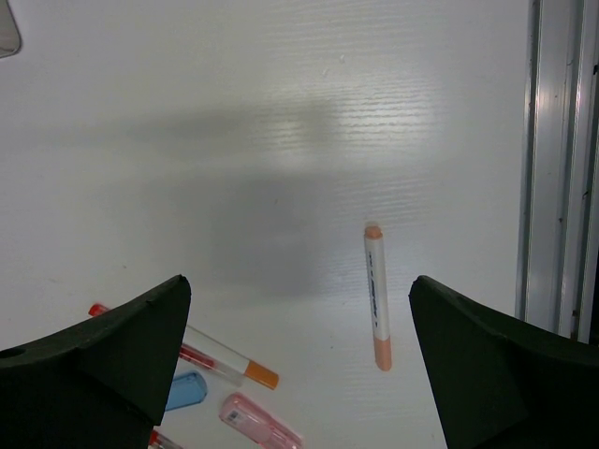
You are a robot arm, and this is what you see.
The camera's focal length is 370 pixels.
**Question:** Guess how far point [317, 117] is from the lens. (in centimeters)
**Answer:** ~26.2 cm.

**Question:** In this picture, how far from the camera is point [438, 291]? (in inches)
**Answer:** ~4.7 in.

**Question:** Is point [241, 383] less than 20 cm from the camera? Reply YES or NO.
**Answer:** NO.

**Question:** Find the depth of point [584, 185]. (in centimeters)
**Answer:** ~27.9 cm.

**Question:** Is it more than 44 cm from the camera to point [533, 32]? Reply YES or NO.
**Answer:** NO.

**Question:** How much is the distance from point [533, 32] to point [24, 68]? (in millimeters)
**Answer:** ~355 mm.

